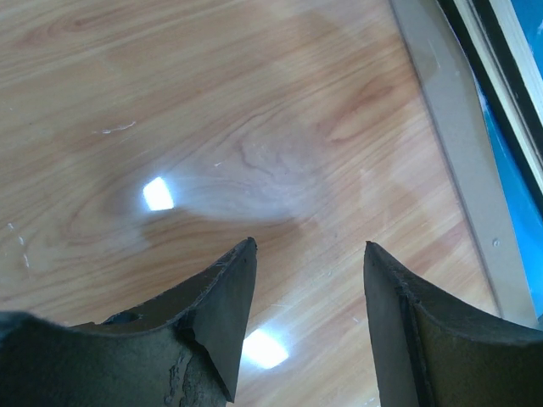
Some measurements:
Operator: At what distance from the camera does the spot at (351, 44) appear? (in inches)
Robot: about 7.0 in
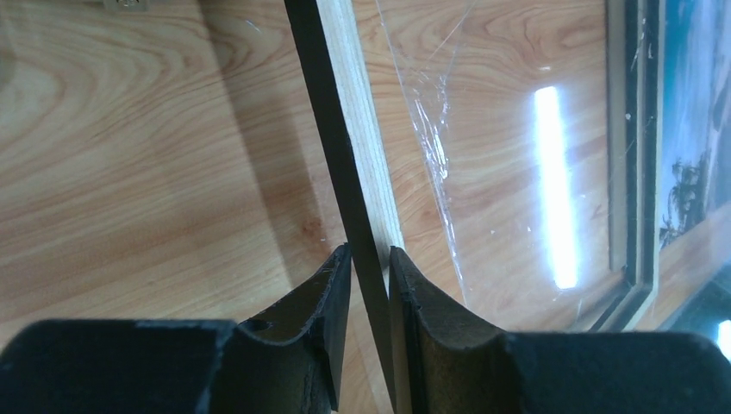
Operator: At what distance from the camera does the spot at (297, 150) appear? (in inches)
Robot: about 7.3 in
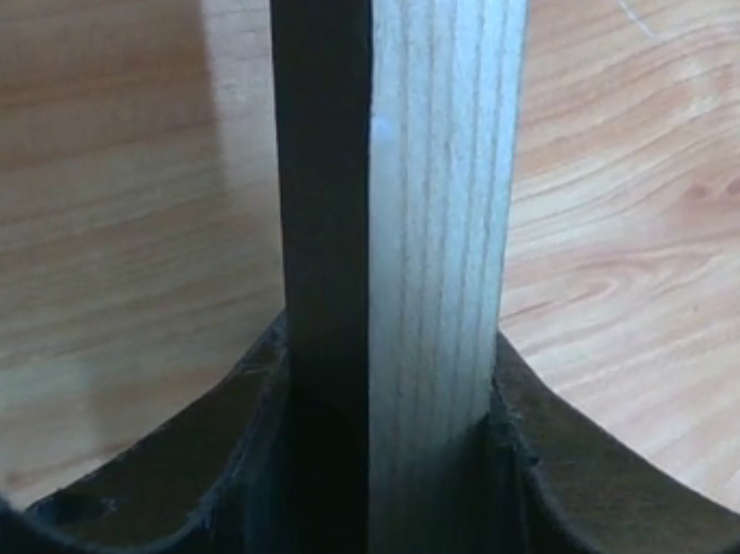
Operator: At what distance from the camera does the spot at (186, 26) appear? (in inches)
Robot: about 4.8 in
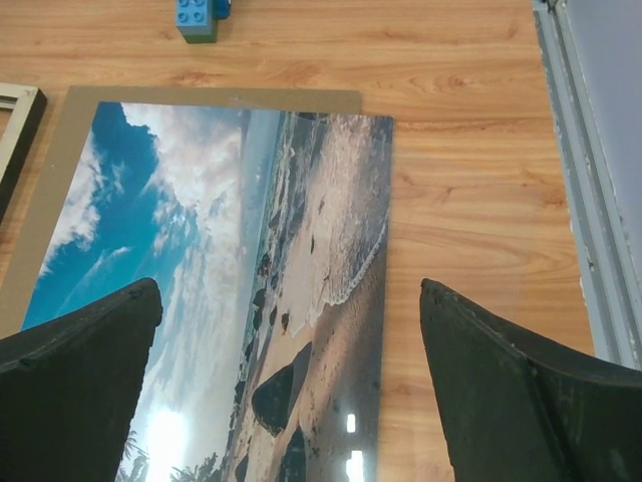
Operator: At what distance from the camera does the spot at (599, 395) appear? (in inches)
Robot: about 2.3 in
